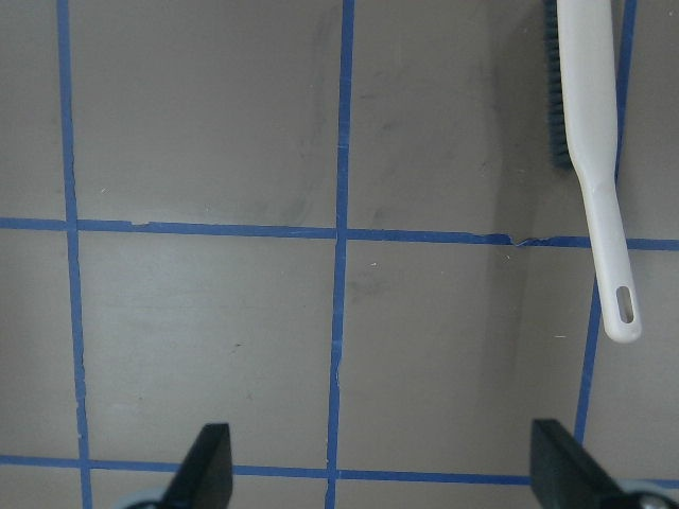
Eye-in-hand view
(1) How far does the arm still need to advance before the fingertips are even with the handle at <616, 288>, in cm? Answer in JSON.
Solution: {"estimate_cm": 21.0}
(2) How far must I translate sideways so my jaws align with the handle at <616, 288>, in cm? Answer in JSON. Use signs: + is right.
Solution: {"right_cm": 19.4}
